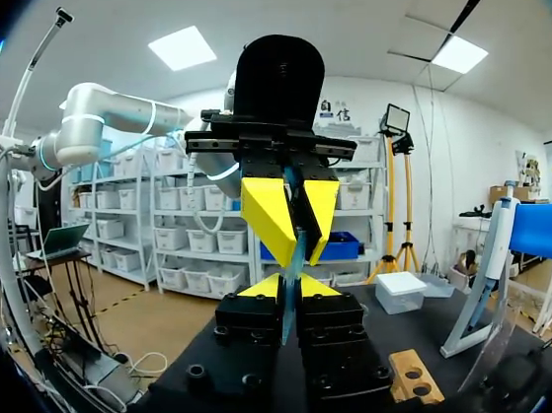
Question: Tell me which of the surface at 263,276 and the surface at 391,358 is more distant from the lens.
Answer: the surface at 263,276

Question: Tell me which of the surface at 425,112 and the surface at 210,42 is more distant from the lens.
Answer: the surface at 425,112

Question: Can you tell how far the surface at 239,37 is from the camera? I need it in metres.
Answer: 1.55 metres

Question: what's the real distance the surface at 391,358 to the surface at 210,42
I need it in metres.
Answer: 2.47 metres

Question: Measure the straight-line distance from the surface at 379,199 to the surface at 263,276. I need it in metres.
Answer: 1.43 metres

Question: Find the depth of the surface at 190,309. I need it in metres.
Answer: 1.77 metres

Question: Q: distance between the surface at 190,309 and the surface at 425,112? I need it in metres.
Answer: 3.60 metres

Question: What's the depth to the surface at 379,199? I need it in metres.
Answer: 2.02 metres

